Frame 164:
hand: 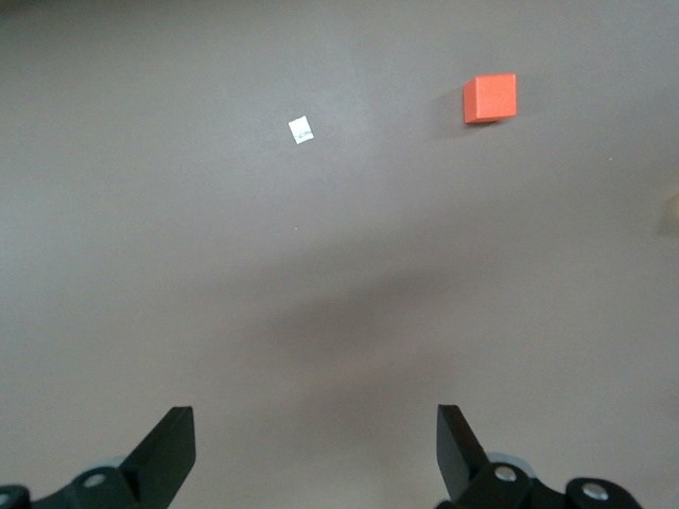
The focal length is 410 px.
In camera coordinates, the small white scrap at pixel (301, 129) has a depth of 541 mm.
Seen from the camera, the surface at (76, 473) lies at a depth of 633 mm.
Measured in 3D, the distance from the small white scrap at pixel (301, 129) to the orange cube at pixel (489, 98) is 239 mm.
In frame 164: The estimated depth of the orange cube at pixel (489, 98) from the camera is 501 mm.
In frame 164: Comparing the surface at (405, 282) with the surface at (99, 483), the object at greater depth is the surface at (405, 282).
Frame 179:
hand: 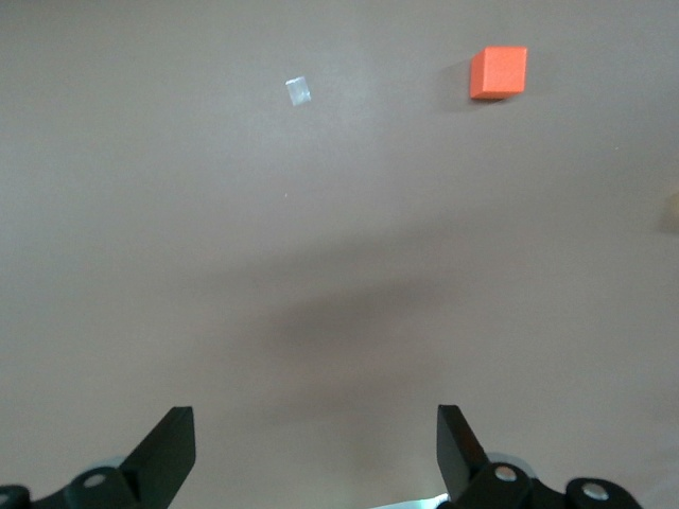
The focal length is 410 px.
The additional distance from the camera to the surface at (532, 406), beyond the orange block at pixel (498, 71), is 153 mm.
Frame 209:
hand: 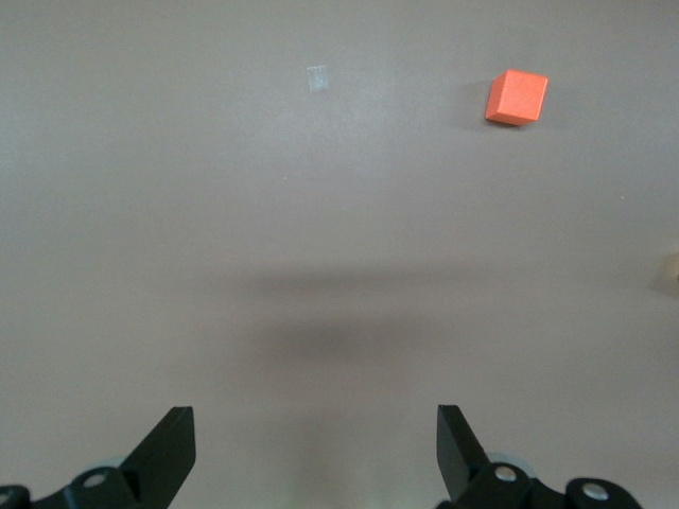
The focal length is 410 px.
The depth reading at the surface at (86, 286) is 575 mm.
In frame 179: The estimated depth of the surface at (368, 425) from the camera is 627 mm.
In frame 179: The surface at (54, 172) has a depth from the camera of 525 mm.
